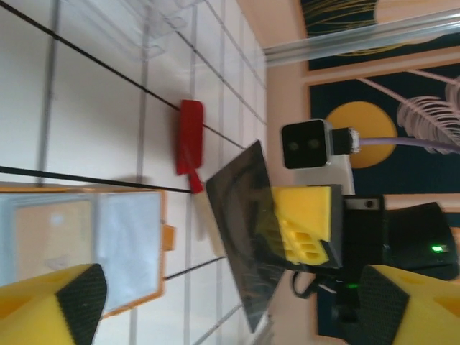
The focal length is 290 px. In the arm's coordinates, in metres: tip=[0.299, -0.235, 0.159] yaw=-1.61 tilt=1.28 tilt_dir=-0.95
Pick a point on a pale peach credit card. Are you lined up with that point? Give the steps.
Pale peach credit card: at (53, 231)
Spot straight below the gripper: left of the image
Gap right in the image ≈ 0.043 m
Gap up in the image ≈ 0.012 m
Image right, in the arm's axes = (cos(yaw), sin(yaw)) = (cos(-1.61), sin(-1.61)) = (-0.039, -0.999)
Image up, in the arm's axes = (-sin(yaw), cos(yaw)) = (0.999, -0.039)
Move = gap right × image right + gap up × image up = 0.043 × (-0.039, -0.999) + 0.012 × (0.999, -0.039) = (0.010, -0.043) m
New position = tip + move = (0.299, -0.235) + (0.010, -0.043) = (0.309, -0.278) m
Distance to move = √(0.010² + (-0.043)²) = 0.044 m
Lined up (within 0.02 m)? 0.044 ≥ 0.02, so no
